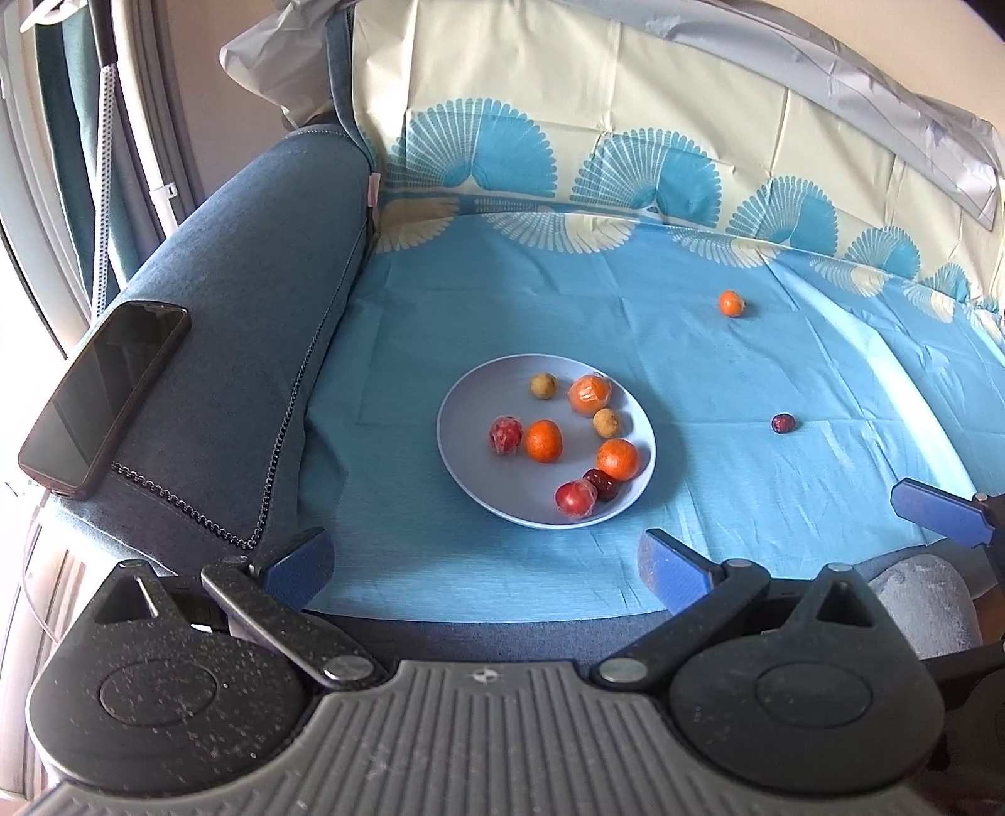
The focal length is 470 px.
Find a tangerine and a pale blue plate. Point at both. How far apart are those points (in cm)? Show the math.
Tangerine: pixel (542, 440), depth ≈ 39.6 cm
Pale blue plate: pixel (518, 488), depth ≈ 39.1 cm
Offset across the image ≈ 4.5 cm
Depth offset = 39.6 - 39.1 = 0.5 cm
Straight-line distance = √(offset across the image² + depth offset²) = √(4.5² + 0.5²) = 4.5 cm
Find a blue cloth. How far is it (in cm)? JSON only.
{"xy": [874, 378], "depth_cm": 52.4}
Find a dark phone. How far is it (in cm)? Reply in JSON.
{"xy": [137, 324], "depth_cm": 26.9}
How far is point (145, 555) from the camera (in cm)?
21.2
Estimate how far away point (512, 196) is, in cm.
68.5
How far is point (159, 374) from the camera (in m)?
0.256
